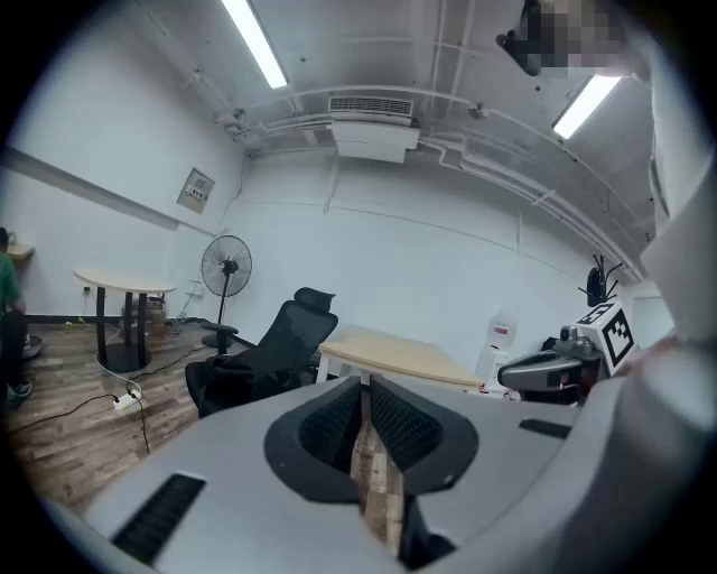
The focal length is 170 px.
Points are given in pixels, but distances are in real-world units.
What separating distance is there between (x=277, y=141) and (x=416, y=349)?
11.583 feet

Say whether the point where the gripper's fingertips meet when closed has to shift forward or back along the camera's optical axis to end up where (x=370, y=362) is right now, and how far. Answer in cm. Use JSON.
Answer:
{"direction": "forward", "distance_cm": 77.3}

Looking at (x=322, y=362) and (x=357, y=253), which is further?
(x=357, y=253)

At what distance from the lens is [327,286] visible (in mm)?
2006

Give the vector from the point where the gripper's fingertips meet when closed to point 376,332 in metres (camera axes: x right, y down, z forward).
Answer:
(0.171, 0.414, 1.658)

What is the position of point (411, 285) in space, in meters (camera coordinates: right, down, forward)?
(0.589, -0.041, 1.881)

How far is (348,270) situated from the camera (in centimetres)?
198.3

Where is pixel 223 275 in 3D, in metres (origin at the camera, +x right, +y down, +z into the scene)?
(-1.790, -0.180, 1.854)

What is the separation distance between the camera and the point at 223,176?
75.56 inches

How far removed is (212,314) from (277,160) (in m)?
2.728

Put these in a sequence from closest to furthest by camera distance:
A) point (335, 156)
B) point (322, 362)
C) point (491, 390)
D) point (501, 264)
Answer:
point (322, 362) < point (491, 390) < point (501, 264) < point (335, 156)

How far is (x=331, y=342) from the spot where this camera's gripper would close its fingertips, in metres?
0.983

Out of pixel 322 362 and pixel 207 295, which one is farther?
pixel 207 295

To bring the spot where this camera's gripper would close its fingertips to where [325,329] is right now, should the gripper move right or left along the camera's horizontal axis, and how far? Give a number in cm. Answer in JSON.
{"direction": "left", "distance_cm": 23.5}

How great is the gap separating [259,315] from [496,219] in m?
3.467

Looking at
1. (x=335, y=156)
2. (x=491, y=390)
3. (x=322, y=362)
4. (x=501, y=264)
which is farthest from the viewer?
(x=335, y=156)

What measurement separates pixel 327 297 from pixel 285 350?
1.514 feet

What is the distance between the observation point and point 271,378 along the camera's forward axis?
0.547 metres

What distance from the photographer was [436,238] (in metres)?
1.876

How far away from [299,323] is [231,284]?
1502 mm

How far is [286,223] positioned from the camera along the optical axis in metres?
2.139

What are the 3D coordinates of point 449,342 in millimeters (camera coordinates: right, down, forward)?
(1041, 625, 1781)

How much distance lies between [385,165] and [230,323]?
322.3 cm

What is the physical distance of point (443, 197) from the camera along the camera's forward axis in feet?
6.201

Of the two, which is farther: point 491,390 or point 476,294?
point 476,294

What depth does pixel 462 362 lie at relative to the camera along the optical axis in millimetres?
1744

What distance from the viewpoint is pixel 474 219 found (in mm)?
1825
